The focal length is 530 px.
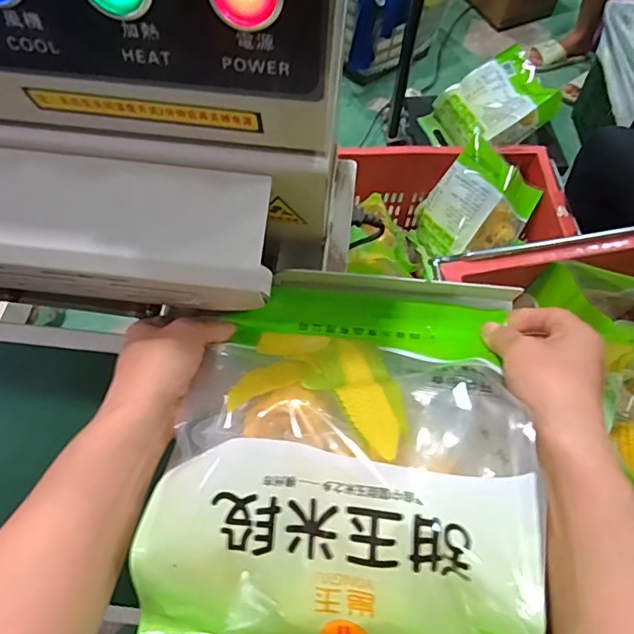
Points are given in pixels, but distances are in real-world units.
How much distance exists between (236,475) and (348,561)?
0.074 meters

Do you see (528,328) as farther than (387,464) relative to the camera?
Yes

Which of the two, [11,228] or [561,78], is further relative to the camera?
[561,78]

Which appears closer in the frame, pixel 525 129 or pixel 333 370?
pixel 333 370

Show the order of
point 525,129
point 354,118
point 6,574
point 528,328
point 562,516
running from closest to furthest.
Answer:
point 6,574
point 562,516
point 528,328
point 525,129
point 354,118

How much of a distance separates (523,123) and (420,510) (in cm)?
139.7

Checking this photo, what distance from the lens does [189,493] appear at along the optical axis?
29.5 centimetres

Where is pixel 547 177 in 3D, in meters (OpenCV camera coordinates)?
(0.508, -0.308, 1.162)

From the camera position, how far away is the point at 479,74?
57.57 inches

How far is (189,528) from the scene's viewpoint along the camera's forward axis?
28.5cm

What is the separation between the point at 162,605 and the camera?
29.0cm

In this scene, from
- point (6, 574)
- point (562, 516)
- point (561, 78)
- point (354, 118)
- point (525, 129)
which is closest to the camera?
point (6, 574)

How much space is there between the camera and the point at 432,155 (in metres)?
1.181

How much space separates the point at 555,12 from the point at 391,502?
7.781ft

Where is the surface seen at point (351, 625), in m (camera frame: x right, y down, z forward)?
(0.018, 0.161, 0.275)

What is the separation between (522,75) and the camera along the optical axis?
1440 millimetres

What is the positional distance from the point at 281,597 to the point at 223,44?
0.271 m

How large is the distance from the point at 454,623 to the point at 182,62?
1.002 ft

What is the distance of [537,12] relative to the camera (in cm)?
201.5

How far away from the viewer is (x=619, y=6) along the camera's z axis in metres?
1.434

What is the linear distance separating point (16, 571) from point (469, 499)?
0.234 meters

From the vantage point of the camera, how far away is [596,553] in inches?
10.76

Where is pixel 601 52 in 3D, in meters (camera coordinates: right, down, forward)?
(0.796, -0.741, 1.475)
